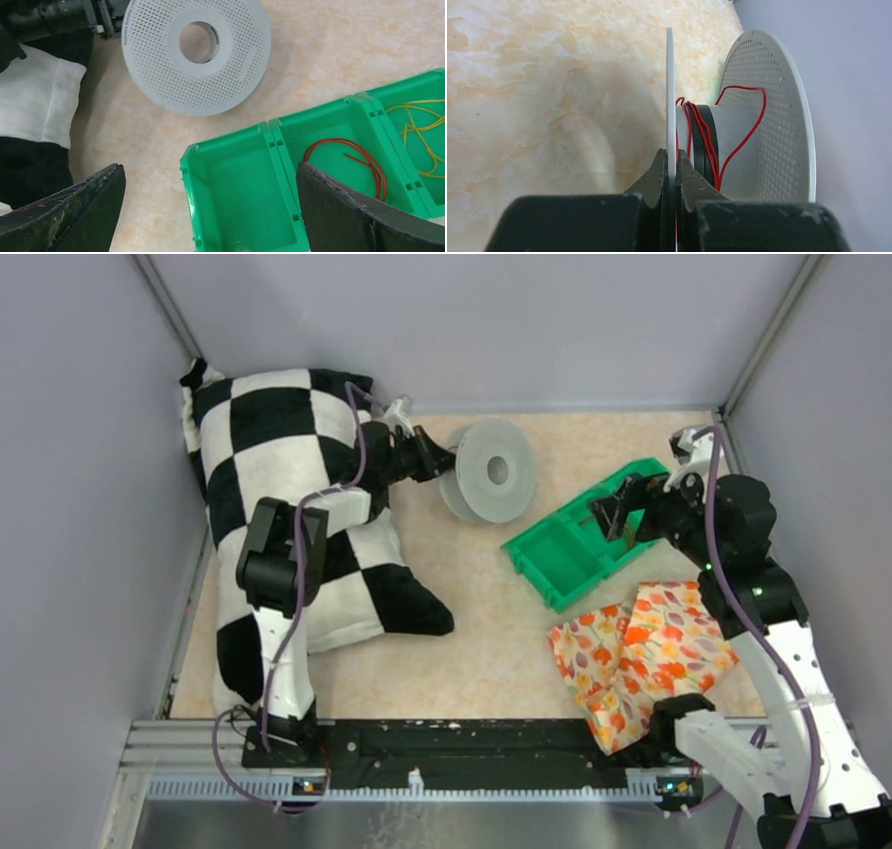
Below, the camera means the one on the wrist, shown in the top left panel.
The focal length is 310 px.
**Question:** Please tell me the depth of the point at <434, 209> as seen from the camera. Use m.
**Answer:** Depth: 0.313 m.

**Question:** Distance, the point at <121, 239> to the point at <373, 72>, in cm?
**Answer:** The distance is about 45.1 cm.

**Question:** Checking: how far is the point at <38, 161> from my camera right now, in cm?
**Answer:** About 42.2 cm.

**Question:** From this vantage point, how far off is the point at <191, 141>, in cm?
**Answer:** The depth is 49.8 cm.

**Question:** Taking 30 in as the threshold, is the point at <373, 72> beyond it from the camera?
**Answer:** no

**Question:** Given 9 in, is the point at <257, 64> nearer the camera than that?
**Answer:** no

